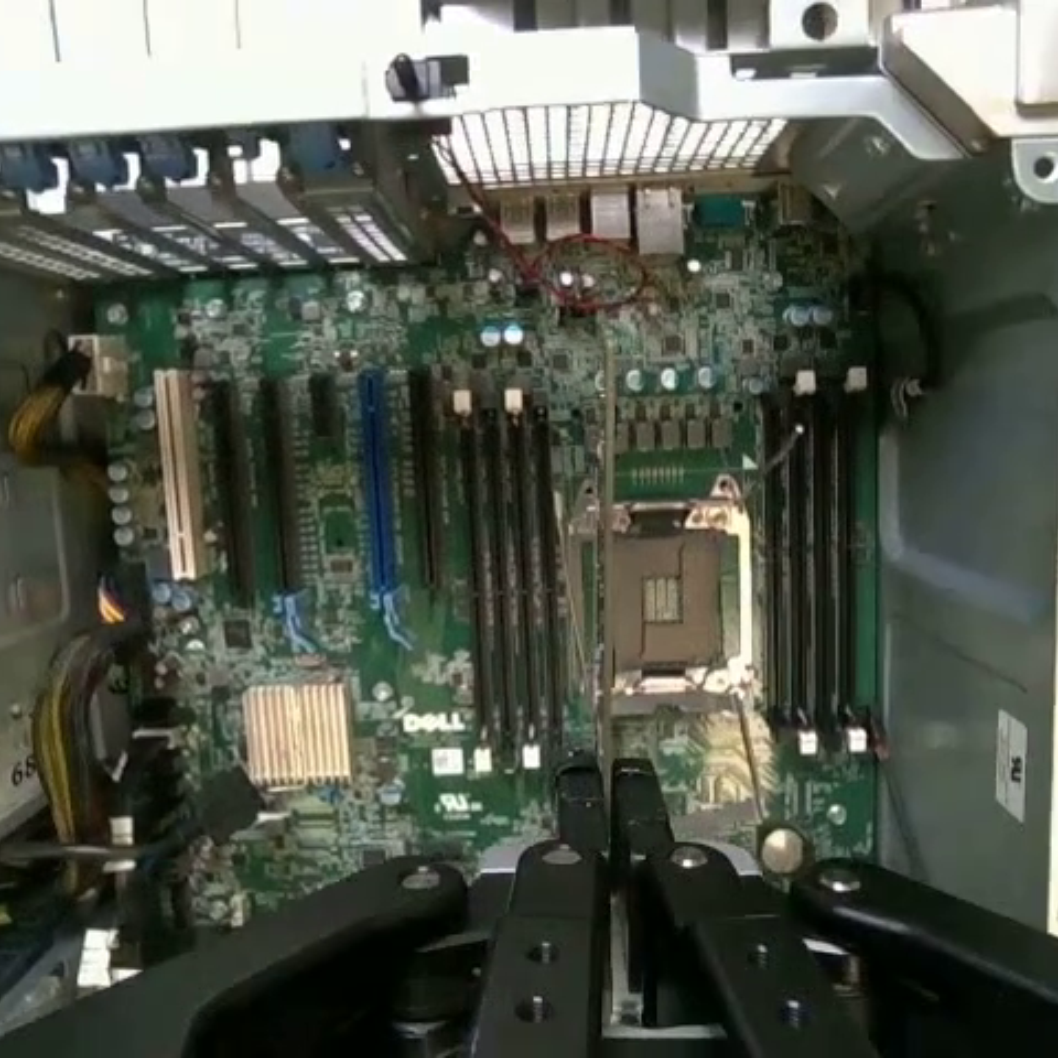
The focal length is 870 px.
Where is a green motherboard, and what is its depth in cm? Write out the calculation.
Location: (360, 468)
Edge pixels: (150, 596), (873, 516)
Size in pixels = √((873 − 150)² + (596 − 516)²) = 727 px
Physical size ≈ 30.5 cm
Depth = focal length × physical size ÷ size in pixels = 870 × 30.5 ÷ 727 = 36.5 cm
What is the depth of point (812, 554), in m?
0.36
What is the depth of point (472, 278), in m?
0.35
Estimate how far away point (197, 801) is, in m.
0.33
